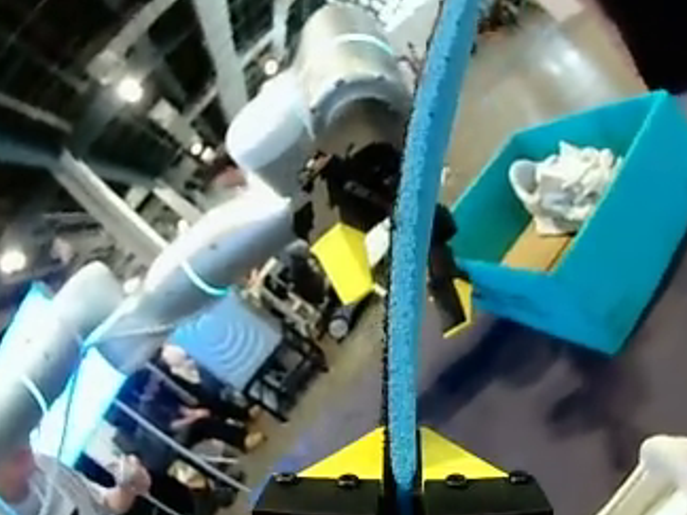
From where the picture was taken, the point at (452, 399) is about 61.9 centimetres away.
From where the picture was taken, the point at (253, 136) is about 46.5 centimetres away.
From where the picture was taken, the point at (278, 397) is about 366.4 centimetres away.
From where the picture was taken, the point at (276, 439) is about 333.6 centimetres away.
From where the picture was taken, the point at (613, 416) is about 36.3 centimetres away.
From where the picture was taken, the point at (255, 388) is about 353.7 centimetres away.
